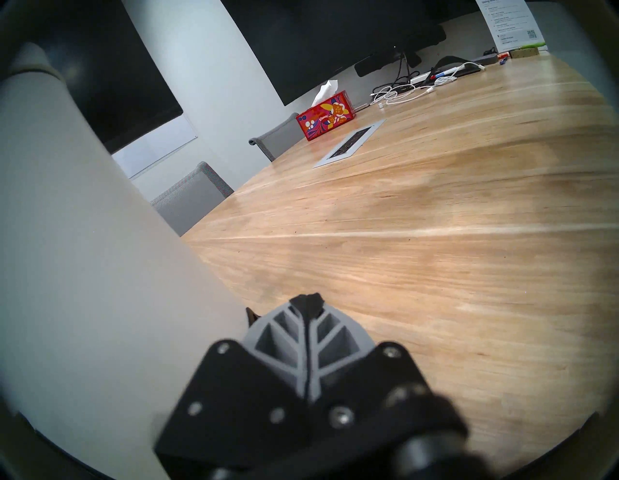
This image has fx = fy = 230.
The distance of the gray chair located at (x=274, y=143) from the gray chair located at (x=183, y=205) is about 574 millimetres.
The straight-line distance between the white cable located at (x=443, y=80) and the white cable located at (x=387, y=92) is 304 millimetres.
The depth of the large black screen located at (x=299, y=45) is 1185 millimetres.
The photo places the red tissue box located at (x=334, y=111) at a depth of 956 millimetres.
